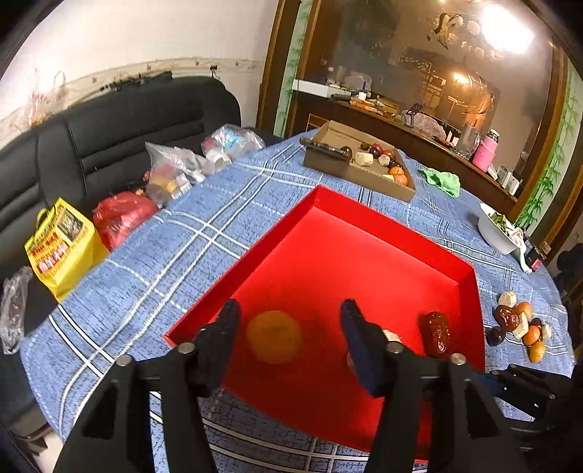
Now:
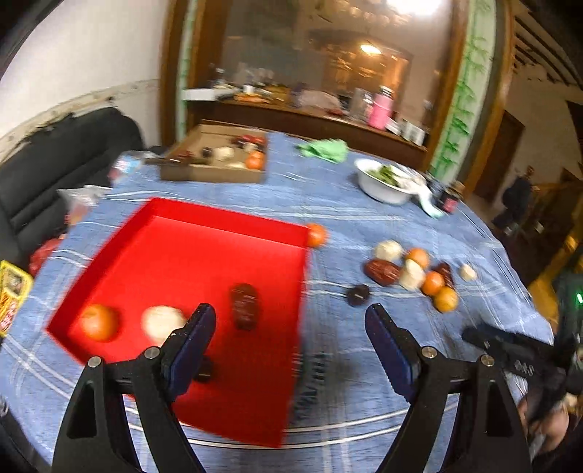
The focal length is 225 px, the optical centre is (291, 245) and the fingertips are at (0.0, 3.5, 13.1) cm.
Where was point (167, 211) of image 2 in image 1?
[331, 205]
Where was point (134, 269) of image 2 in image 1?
[296, 264]
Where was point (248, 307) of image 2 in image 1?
[444, 339]
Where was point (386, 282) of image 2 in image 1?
[509, 328]
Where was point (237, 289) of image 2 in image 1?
[430, 317]
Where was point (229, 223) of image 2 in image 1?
[399, 239]
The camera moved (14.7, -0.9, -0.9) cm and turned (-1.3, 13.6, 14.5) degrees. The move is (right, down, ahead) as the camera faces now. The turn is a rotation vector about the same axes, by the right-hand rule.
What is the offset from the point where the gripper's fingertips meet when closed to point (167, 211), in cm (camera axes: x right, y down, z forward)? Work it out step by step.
Same point in image 1: (331, 205)
Lens distortion: too large to triangulate
Depth: about 28.1 cm
Right of the camera: about -17.5 cm
Down from the camera: about -4.8 cm
Offset = (right, down, depth) - fingertips = (-17.5, -4.8, 28.1) - (0.0, 3.5, 13.1) = (-17.5, -8.3, 15.0) cm
Is that point where the fingertips would close? no
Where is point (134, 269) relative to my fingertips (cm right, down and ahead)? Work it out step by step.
Same point in image 1: (296, 264)
Lens distortion: too large to triangulate
Depth: about 21.5 cm
Right of the camera: about -18.3 cm
Down from the camera: about 2.8 cm
Offset = (right, down, depth) - fingertips = (-18.3, 2.8, 21.5) - (0.0, 3.5, 13.1) = (-18.3, -0.7, 8.4) cm
Is that point where the fingertips would close? no
